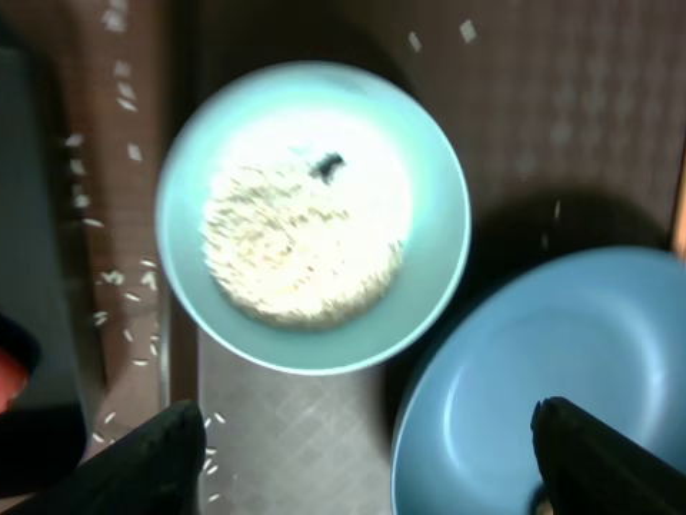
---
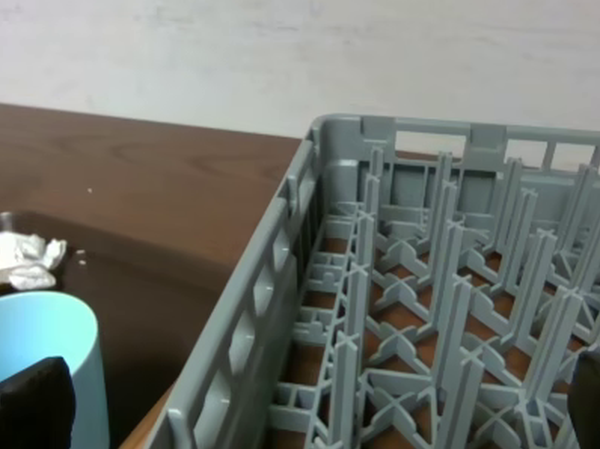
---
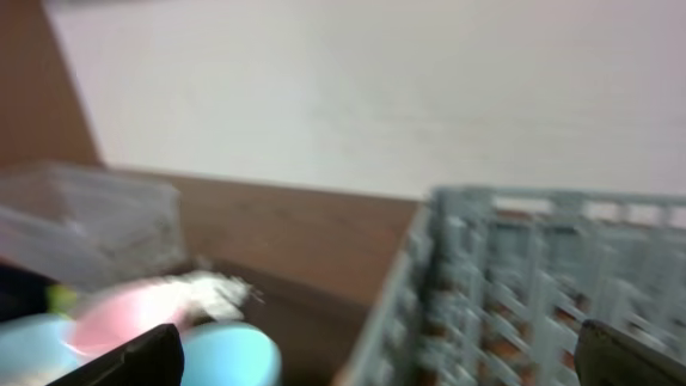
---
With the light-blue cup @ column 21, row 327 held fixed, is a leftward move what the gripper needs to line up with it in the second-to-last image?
Yes
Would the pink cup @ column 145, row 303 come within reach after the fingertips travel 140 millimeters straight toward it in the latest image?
No
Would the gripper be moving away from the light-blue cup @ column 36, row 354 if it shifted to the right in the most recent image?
Yes
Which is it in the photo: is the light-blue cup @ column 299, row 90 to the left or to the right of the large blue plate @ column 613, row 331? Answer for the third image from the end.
Left
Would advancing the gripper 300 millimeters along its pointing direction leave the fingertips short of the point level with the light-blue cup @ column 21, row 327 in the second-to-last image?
No
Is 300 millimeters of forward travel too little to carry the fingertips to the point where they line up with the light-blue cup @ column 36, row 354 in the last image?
No
